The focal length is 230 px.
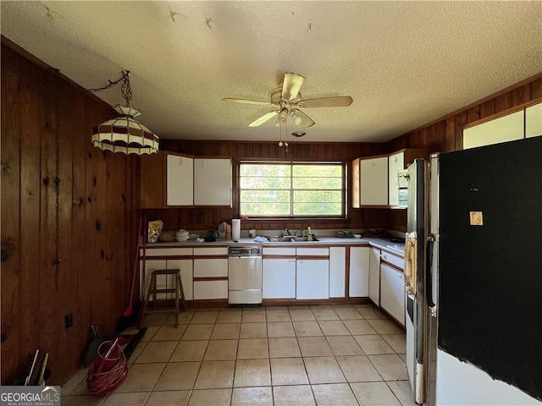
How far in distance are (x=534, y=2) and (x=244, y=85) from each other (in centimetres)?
166

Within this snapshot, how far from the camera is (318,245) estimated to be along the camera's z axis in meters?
3.20

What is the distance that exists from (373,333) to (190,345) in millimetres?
1963

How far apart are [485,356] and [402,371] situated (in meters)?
1.00

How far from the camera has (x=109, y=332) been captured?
2.39 meters

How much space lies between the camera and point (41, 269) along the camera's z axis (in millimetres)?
1588

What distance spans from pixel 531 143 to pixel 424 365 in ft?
4.84

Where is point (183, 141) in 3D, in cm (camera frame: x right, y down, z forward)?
(-137, -96, 360)

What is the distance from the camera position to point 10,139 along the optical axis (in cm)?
139

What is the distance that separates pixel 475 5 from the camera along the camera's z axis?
1100mm

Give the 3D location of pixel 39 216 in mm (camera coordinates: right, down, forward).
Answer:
(-1590, 96, 1577)

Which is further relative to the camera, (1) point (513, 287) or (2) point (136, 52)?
(2) point (136, 52)

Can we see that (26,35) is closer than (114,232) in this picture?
Yes

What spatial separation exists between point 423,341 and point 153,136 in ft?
7.75

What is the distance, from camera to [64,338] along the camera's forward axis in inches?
70.8

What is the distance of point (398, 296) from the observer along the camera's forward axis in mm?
2588

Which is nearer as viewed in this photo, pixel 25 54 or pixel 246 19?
pixel 246 19

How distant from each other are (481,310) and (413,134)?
2564 millimetres

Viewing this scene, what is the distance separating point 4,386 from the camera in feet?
4.50

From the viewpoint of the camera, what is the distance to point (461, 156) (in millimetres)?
1307

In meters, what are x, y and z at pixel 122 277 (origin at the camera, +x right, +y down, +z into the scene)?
(-1.71, 0.85, 2.65)

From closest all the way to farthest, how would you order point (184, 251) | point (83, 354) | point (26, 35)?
point (26, 35) → point (83, 354) → point (184, 251)

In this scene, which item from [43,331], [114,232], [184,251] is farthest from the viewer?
[184,251]
